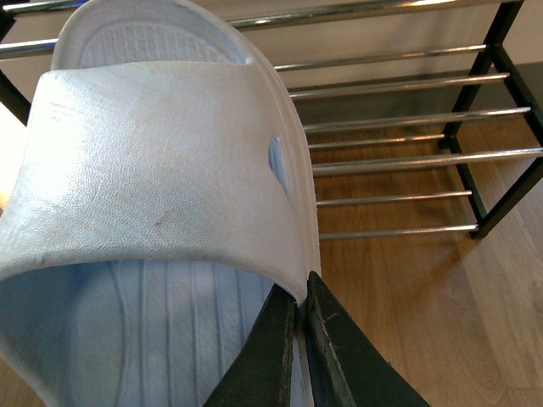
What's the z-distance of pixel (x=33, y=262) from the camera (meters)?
0.068
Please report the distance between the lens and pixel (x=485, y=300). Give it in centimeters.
48.4
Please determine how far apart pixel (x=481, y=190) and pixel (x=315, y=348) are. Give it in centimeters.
58.7
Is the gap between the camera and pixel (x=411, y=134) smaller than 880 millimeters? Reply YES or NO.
YES
